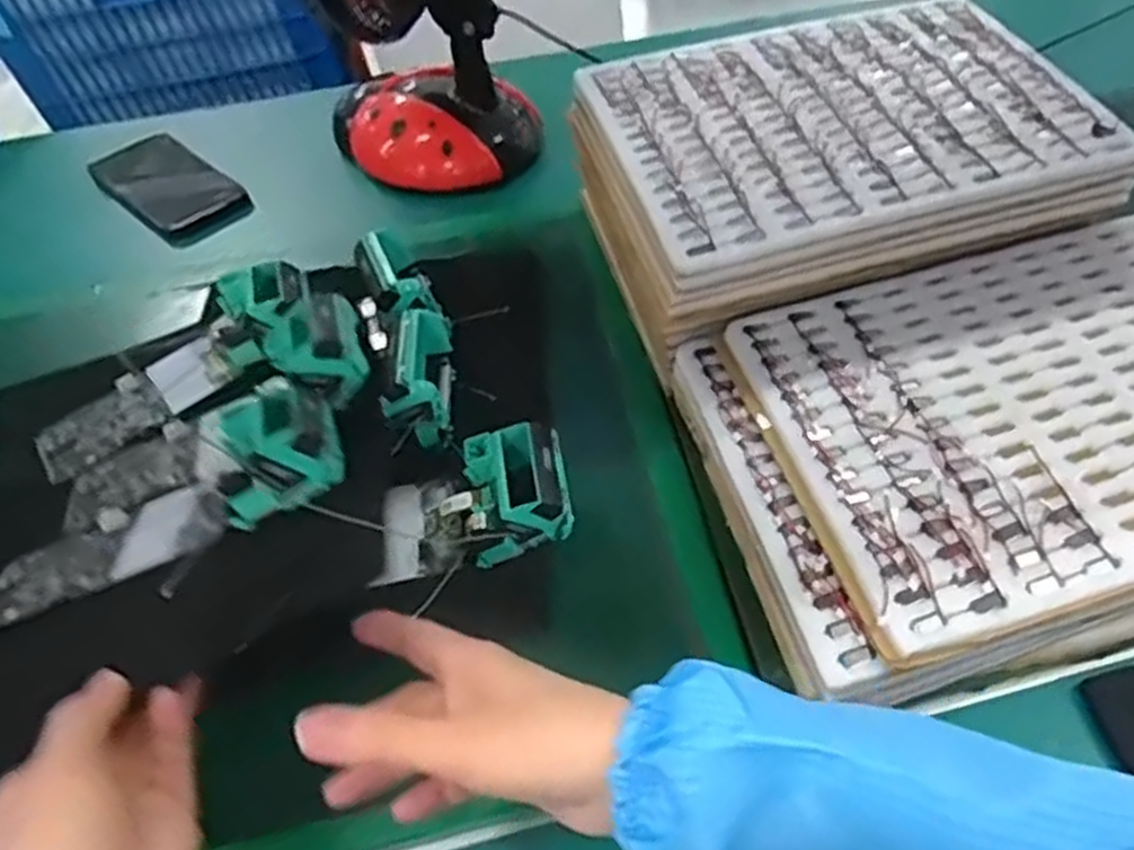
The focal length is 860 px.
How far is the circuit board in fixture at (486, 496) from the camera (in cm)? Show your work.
Edge pixels: (381, 531), (569, 484)
True size parallel to the image plane ≈ 11.5 cm
Apparent size = √((569 - 381)² + (531 - 484)²) = 194 px
Depth = focal length × true size / apparent size = 860 × 11.5 / 194 = 51.0 cm
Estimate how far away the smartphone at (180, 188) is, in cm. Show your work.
Edge pixels: (88, 167), (252, 207)
True size parallel to the image plane ≈ 15.3 cm
Apparent size = √((252 - 88)² + (207 - 167)²) = 169 px
Depth = focal length × true size / apparent size = 860 × 15.3 / 169 = 77.9 cm
